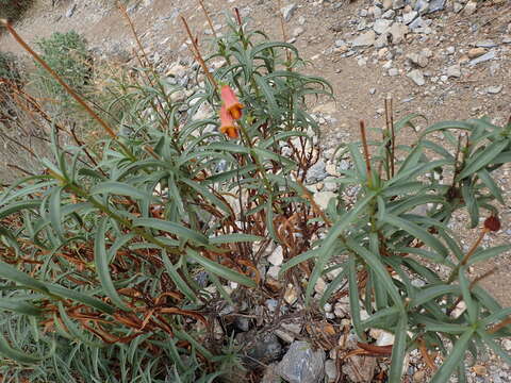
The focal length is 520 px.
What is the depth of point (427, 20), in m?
1.462
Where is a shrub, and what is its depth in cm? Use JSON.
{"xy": [64, 65], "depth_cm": 231.6}
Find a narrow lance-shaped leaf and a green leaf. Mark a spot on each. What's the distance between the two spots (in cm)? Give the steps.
Narrow lance-shaped leaf: pixel (105, 266), depth ≈ 55.1 cm
Green leaf: pixel (333, 239), depth ≈ 52.1 cm
Gap in the image plane ≈ 23.7 cm
Depth gap = 55.1 − 52.1 = 3.0 cm
Distance = √(gap in the image plane² + depth gap²) = √(23.7² + 3.0²) = 23.9 cm
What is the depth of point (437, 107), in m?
1.255
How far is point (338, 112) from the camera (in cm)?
137.2
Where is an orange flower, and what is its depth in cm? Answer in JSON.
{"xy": [228, 123], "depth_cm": 56.1}
